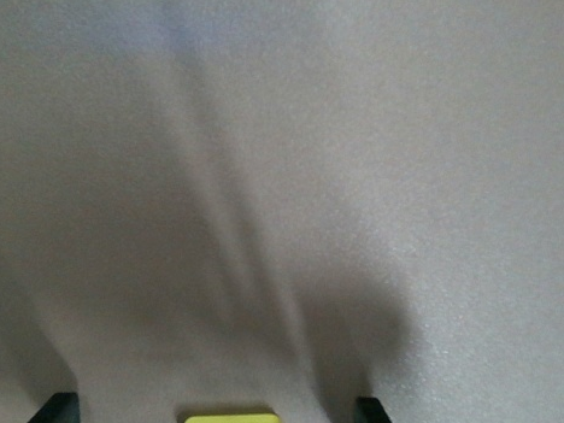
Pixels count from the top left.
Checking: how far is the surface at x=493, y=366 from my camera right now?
14.2 cm.
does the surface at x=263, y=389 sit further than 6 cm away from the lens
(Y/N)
Y.
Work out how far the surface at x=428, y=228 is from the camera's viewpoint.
13.4 cm.
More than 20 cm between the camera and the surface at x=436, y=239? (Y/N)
N.
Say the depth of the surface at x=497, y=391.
14.3 cm.
